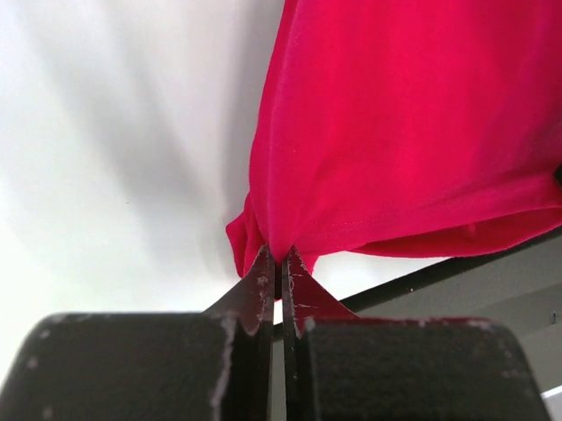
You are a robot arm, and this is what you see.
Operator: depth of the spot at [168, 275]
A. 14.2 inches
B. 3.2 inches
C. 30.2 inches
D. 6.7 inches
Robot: D
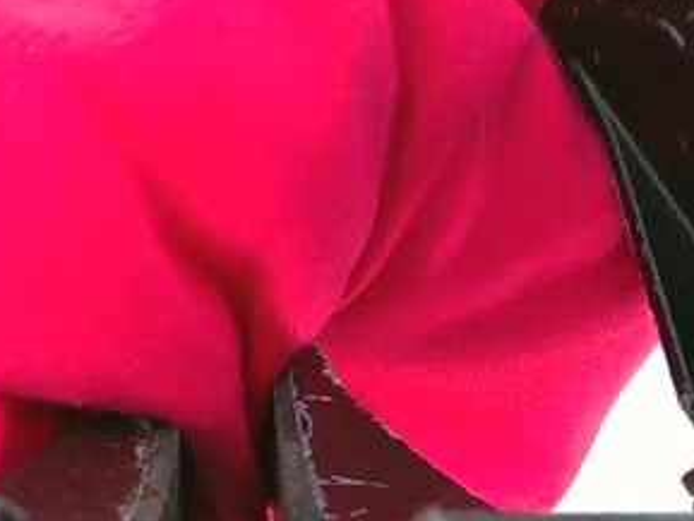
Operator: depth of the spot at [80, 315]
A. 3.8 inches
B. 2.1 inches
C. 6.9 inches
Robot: A
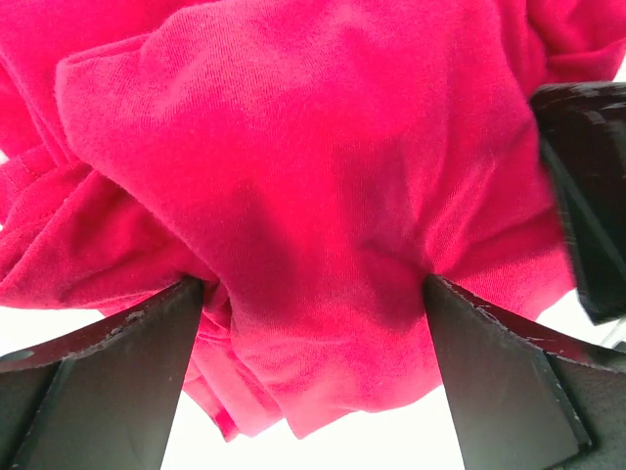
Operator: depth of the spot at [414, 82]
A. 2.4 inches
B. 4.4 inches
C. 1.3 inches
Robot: B
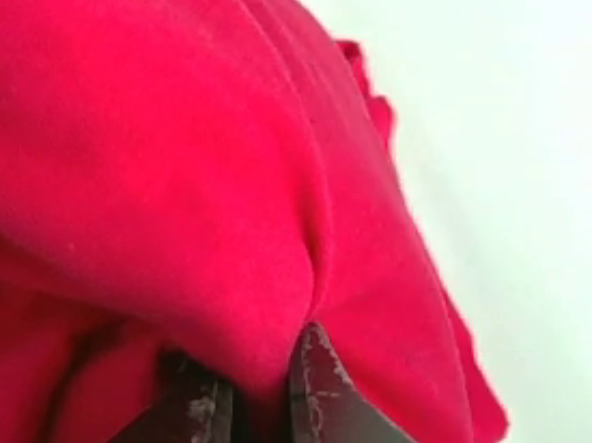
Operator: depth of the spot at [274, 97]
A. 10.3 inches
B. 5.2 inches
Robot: B
